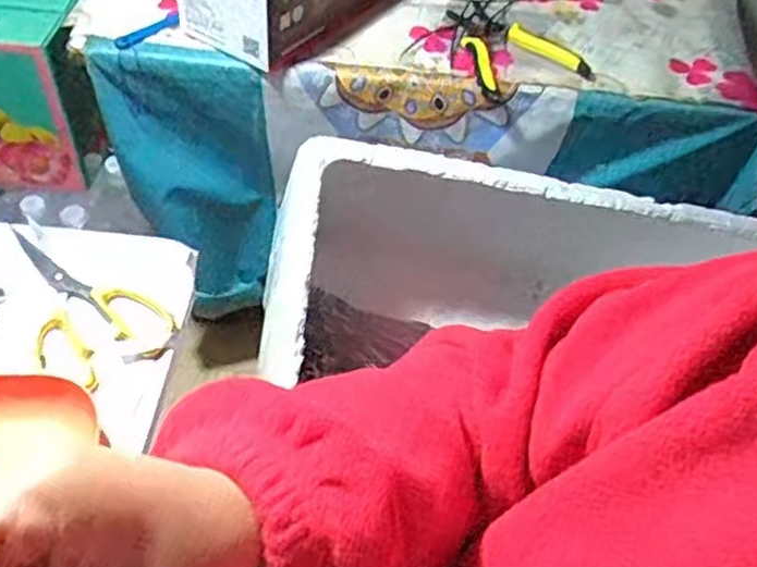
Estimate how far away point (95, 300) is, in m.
0.574
